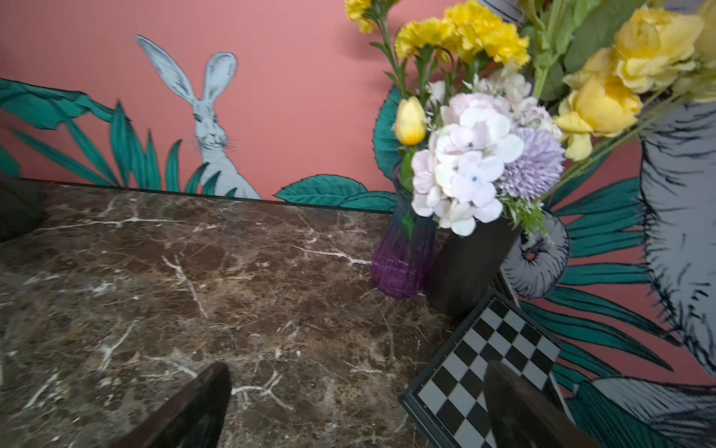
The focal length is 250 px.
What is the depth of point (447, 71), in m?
0.322
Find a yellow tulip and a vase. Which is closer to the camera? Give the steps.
Yellow tulip: at (411, 114), depth ~ 26.0 cm
Vase: at (404, 251), depth ~ 40.2 cm
Compare the depths: 26.0 < 40.2
Closer to the camera: yellow tulip
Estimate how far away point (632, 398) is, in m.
0.322
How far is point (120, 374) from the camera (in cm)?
34.5
